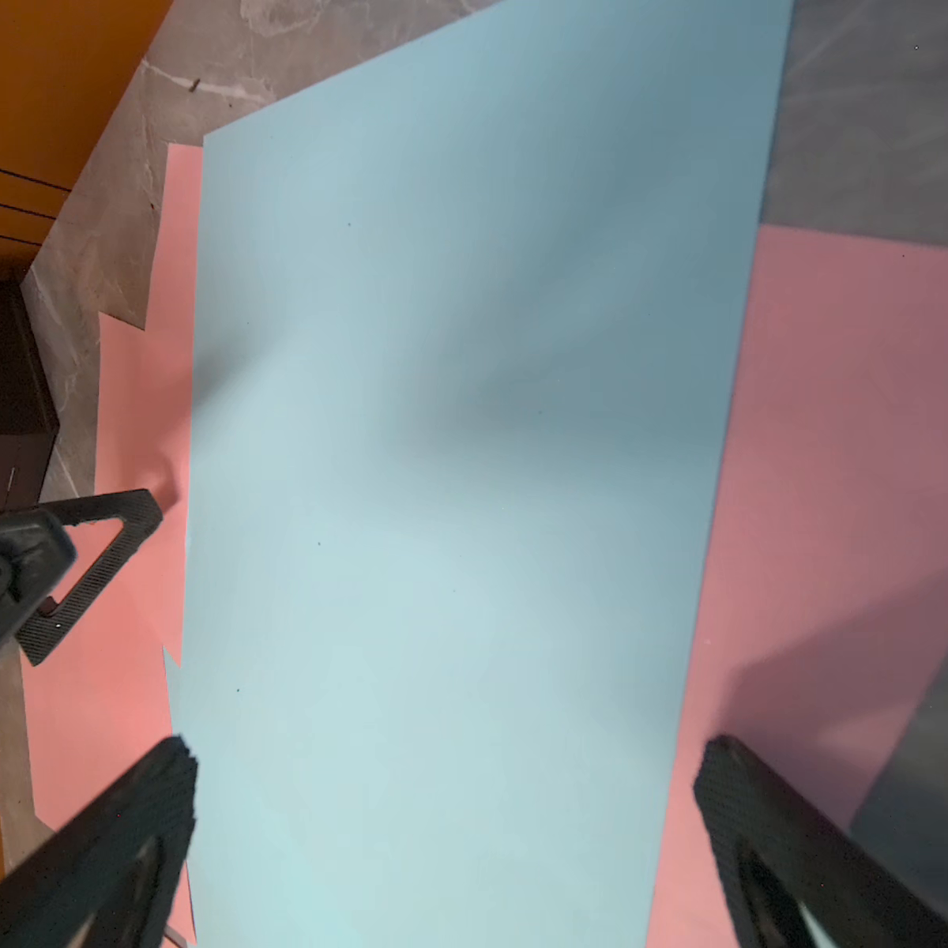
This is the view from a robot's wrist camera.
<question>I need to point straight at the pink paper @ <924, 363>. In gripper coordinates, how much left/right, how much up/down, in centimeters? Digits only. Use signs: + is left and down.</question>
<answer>(-7, -6)</answer>
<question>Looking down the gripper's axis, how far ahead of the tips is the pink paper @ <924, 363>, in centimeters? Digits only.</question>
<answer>2</answer>
